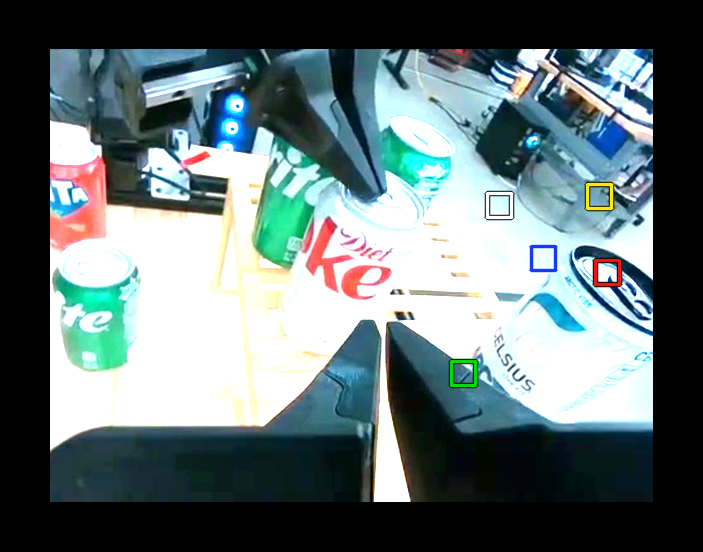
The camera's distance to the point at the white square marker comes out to 9.7 ft.
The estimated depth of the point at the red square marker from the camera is 0.6 ft.
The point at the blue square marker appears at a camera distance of 8.7 ft.
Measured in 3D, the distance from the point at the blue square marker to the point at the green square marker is 9.3 ft.
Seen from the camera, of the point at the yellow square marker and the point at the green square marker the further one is the point at the yellow square marker.
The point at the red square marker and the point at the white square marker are 9.8 ft apart.
